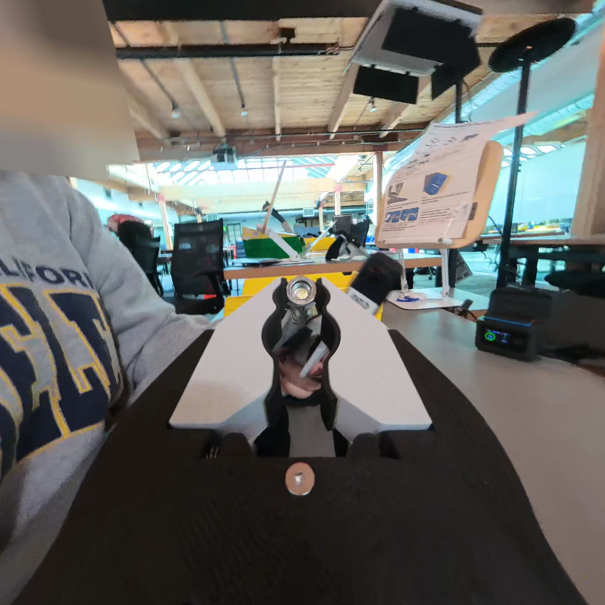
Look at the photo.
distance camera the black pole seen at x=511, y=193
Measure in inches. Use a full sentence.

Looking through the camera, the black pole seen at x=511, y=193 is about 68.9 in away.

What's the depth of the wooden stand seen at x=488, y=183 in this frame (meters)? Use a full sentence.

Relative to the camera, the wooden stand seen at x=488, y=183 sits at a depth of 0.548 m.

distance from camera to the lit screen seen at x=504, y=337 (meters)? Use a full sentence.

The lit screen seen at x=504, y=337 has a depth from the camera of 0.372 m.

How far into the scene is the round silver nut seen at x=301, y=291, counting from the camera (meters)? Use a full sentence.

From the viewpoint of this photo, the round silver nut seen at x=301, y=291 is 0.140 m away.

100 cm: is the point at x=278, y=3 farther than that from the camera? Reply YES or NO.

YES.

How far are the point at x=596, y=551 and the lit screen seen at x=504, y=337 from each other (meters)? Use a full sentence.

The Euclidean distance from the point at x=596, y=551 to the lit screen seen at x=504, y=337 measures 0.273 m.

